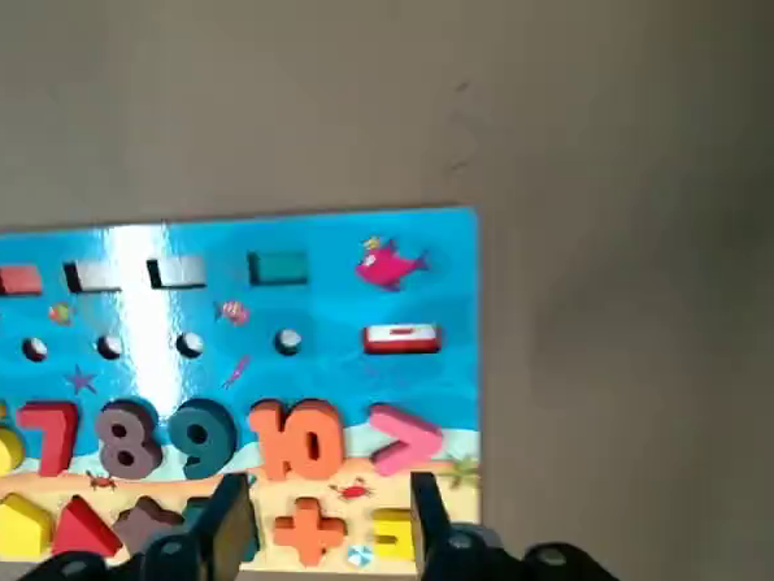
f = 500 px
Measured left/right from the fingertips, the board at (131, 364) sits 0.096m left.
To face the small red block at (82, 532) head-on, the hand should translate 0.134m left and 0.068m down.
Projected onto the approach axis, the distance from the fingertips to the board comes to 0.076m.
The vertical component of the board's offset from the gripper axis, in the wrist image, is 0.023m up.
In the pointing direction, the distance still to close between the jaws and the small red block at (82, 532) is 0.092m.
